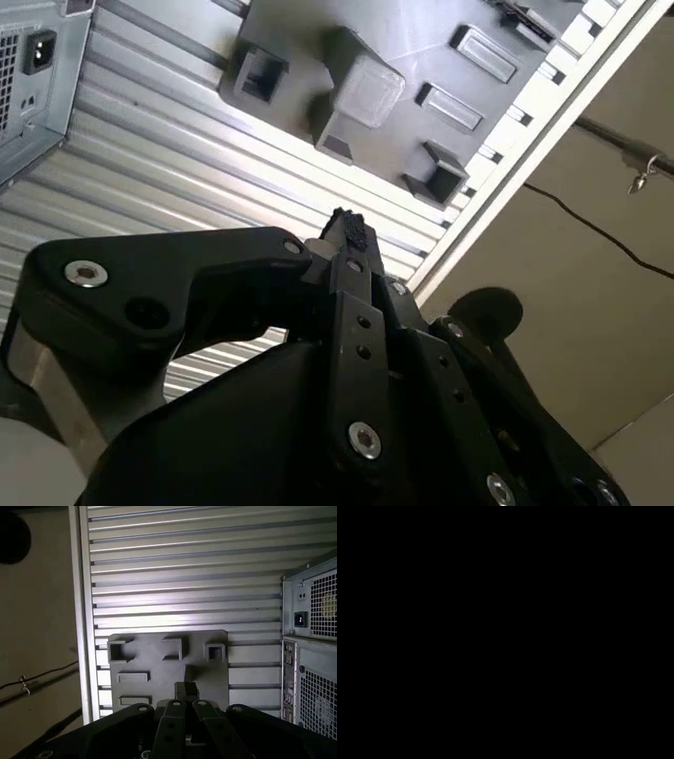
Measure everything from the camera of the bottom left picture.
Work out how far the spot at (88, 601) is from the camera's viewpoint. I need it in m. Return JSON.
Answer:
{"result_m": 0.397}
What's the depth to the spot at (26, 609), in m? Return JSON.
Answer:
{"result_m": 1.270}
distance from camera to the spot at (130, 701), in m? Return JSON.
Answer:
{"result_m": 0.384}
I'd like the distance from the camera to the spot at (64, 614). I need it in m. Return JSON.
Answer:
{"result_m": 1.234}
